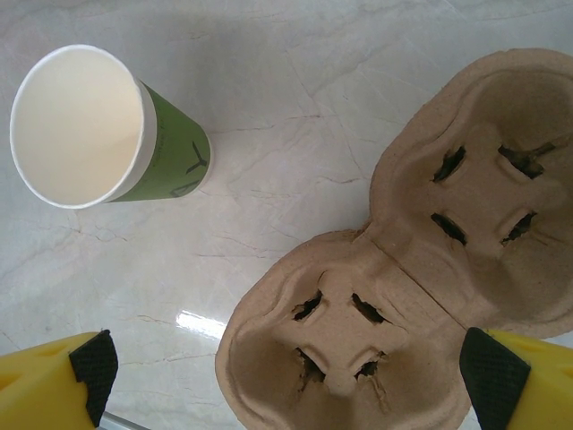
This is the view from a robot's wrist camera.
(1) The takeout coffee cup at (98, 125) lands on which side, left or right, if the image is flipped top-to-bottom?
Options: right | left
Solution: left
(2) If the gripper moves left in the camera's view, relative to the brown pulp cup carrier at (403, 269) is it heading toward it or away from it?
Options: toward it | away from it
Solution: away from it
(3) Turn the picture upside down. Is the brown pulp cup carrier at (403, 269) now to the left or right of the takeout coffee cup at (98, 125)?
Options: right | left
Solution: left
